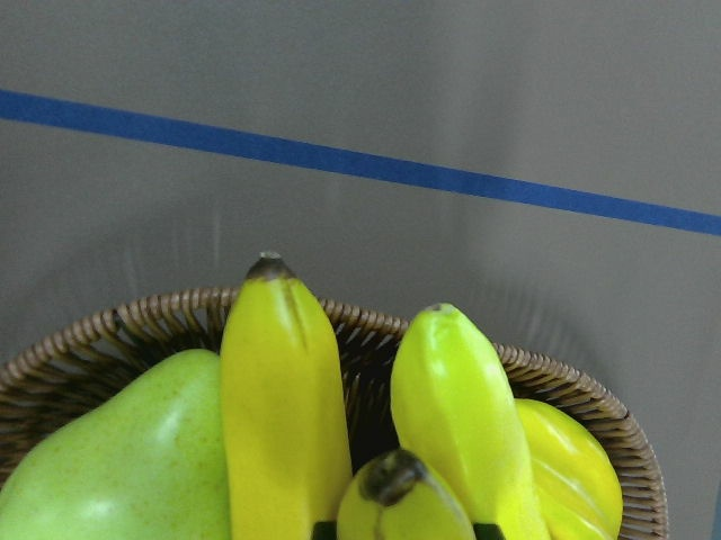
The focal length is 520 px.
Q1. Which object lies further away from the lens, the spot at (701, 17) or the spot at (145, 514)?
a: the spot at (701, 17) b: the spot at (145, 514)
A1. a

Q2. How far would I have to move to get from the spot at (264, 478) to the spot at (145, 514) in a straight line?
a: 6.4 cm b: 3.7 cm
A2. b

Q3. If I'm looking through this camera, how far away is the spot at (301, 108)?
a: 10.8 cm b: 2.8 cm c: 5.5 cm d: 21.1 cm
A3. d

